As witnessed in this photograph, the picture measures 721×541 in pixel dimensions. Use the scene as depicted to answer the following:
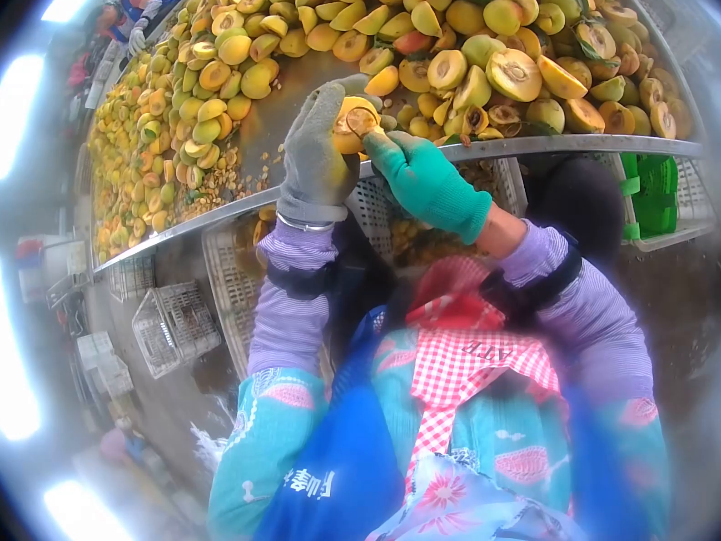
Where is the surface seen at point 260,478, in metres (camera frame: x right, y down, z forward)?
(-0.076, 0.149, 0.151)

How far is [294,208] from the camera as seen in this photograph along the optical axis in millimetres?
255

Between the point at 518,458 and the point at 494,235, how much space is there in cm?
18.4

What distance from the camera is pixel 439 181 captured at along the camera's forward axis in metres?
0.21

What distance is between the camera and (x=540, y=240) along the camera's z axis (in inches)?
8.11

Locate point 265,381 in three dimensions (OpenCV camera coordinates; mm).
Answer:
(-100, 113, 260)

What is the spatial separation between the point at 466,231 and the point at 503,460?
0.19 m

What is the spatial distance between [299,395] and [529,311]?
0.848 ft

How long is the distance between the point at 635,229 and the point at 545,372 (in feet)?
1.36

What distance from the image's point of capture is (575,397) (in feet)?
0.62

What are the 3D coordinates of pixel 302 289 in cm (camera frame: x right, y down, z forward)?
(-6.4, 2.1, 30.1)

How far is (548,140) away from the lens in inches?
9.72

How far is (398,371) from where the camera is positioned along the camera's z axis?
0.24 metres

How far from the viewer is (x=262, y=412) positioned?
0.22m

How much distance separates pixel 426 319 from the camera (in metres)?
0.40

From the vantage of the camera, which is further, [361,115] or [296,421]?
[361,115]

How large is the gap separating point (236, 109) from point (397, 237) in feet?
1.76

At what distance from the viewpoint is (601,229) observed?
0.713 ft

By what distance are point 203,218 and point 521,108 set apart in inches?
22.49
